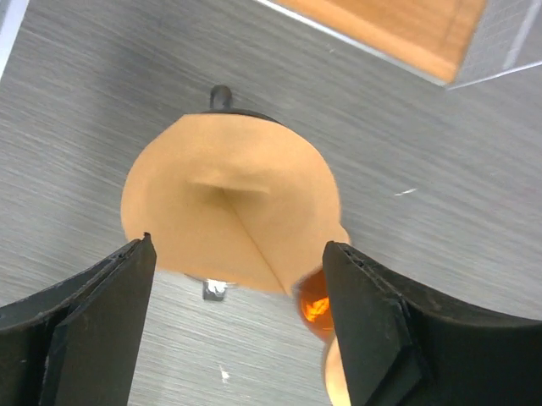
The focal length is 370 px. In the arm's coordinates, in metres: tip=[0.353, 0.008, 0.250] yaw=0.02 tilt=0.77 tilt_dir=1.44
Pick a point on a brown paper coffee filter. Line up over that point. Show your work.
Brown paper coffee filter: pixel (257, 196)
Where the gripper would land: (225, 221)
Error right in the image ≈ 0.020 m
Error up in the image ≈ 0.015 m
Image right, in the arm's axes = (cos(yaw), sin(yaw)) = (cos(0.02), sin(0.02)) = (1.000, 0.020)
Image up, in the arm's axes = (-sin(yaw), cos(yaw)) = (-0.020, 1.000)
Move = error right · image right + error up · image up = 0.020 · (1.000, 0.020) + 0.015 · (-0.020, 1.000) = (0.020, 0.015) m
Target = tip + move = (0.353, 0.008) + (0.020, 0.015) = (0.373, 0.023) m
Length of the move = √(0.020² + 0.015²) = 0.025 m
Lined up before moving (within 0.02 m)? 0.025 ≥ 0.02, so no
